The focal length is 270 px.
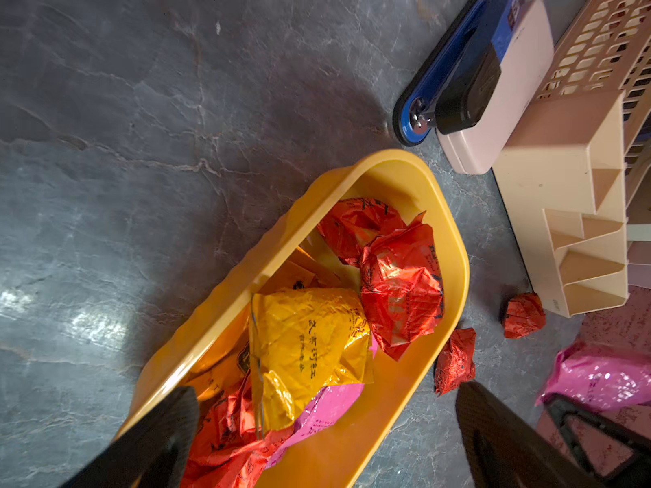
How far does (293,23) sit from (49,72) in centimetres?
13.3

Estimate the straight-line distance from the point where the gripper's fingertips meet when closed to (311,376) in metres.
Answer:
0.041

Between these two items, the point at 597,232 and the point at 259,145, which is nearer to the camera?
the point at 259,145

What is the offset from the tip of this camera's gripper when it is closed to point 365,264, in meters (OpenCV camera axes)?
(0.025, -0.038, 0.081)

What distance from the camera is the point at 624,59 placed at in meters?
0.261

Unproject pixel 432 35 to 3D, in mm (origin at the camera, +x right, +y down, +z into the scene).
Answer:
(94, -172, 239)

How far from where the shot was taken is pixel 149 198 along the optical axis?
0.157 metres

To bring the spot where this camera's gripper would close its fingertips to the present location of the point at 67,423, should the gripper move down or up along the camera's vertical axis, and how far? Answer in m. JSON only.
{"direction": "down", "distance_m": 0.047}

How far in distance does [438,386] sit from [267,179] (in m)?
0.325

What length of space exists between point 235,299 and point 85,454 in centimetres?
14.6

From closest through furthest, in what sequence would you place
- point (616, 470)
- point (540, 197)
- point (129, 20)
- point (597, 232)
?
point (129, 20) < point (616, 470) < point (540, 197) < point (597, 232)

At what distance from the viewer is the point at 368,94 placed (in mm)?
217

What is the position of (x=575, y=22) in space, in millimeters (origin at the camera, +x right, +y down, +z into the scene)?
(319, -265, 343)

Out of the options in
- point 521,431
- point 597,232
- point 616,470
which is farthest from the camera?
point 597,232

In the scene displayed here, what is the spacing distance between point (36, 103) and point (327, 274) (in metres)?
0.167

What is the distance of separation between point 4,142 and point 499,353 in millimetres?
568

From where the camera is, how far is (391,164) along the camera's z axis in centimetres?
16.8

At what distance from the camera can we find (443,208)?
7.48 inches

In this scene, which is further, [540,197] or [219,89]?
[540,197]

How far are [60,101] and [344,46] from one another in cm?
17.1

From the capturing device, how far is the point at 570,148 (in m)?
0.241

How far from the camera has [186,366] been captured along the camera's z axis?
12.1 cm

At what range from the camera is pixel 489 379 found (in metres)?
0.441

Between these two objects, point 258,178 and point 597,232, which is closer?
point 258,178

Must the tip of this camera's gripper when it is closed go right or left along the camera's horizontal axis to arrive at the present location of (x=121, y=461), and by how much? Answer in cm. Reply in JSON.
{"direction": "left", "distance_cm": 4.9}

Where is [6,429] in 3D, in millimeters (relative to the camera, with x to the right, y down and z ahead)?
(-168, 91, 146)

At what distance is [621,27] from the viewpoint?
0.954ft
